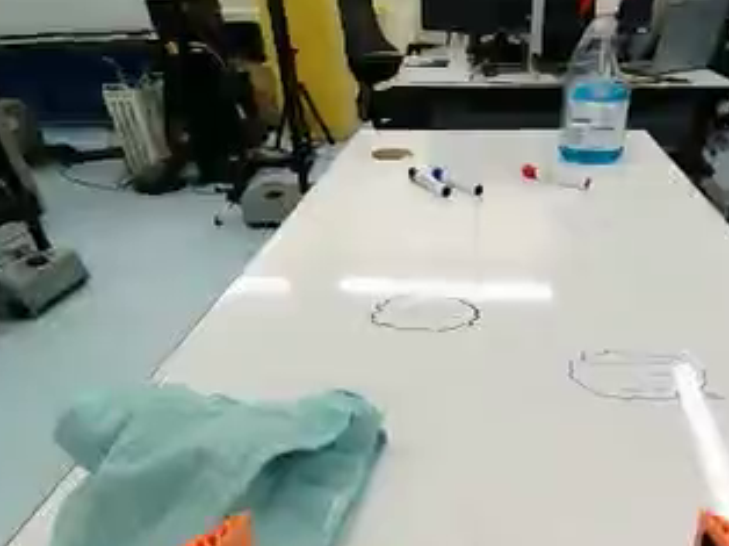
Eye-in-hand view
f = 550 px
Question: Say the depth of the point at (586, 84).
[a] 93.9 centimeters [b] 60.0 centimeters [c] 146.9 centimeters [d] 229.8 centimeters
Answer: a

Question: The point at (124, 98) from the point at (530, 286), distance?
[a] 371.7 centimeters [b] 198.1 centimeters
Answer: a

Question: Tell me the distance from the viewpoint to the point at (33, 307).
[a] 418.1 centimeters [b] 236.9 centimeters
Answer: b

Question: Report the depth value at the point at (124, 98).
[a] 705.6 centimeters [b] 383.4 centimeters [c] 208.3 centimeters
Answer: b

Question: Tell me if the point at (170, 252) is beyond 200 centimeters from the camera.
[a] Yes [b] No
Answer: a

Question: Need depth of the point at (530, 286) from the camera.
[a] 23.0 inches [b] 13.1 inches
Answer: a

